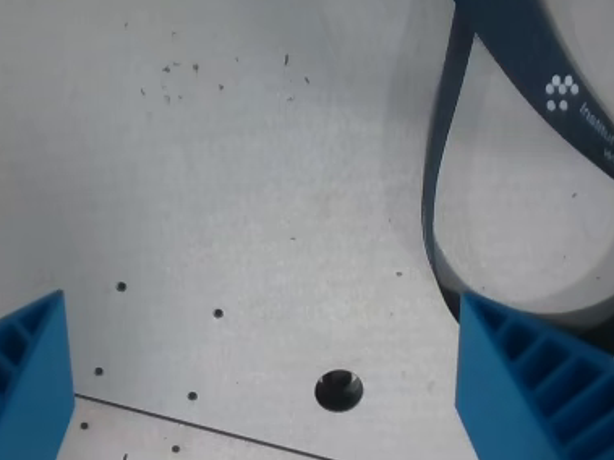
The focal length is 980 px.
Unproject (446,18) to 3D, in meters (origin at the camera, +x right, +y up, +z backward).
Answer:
(0.043, 0.065, -0.311)

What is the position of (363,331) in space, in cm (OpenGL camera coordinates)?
(2.0, -3.6, -34.9)

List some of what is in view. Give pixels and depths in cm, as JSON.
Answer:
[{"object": "pale metal tabletop", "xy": [151, 148], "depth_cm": 32.2}, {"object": "dark blue strap", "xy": [556, 99], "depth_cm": 31.0}]

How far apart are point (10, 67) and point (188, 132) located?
5.9 cm

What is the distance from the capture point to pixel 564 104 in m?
0.311

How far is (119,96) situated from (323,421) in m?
0.140

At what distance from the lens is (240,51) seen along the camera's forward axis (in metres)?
0.312

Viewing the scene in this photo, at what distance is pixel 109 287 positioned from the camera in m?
0.339

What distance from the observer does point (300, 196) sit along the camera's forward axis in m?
0.330

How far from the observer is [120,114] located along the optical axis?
318 millimetres

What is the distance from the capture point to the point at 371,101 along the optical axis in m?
0.319

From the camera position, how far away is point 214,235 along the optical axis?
1.094 ft

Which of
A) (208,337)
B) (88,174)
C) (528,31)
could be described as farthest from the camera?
(208,337)

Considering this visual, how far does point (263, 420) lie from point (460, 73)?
0.144 meters

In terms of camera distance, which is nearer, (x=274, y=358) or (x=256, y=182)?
(x=256, y=182)

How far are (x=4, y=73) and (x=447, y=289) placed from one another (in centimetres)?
16.4

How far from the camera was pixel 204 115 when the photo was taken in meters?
0.319

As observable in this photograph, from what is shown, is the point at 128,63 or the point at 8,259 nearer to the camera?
the point at 128,63
